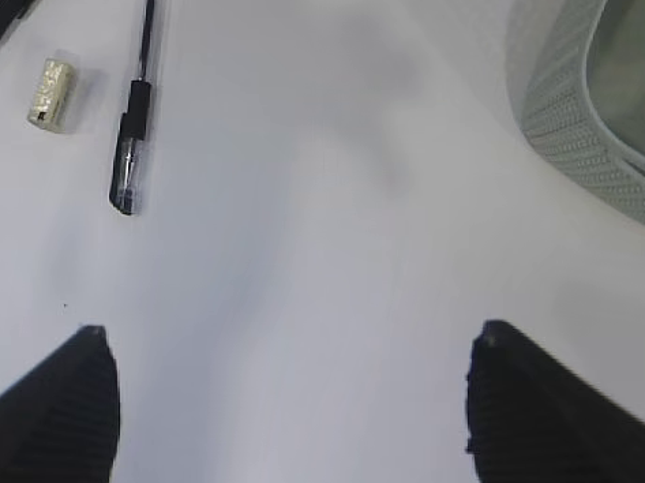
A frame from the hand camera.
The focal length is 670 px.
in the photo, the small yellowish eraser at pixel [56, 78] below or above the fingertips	above
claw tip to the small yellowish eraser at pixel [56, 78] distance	25 cm
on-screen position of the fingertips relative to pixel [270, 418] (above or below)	above
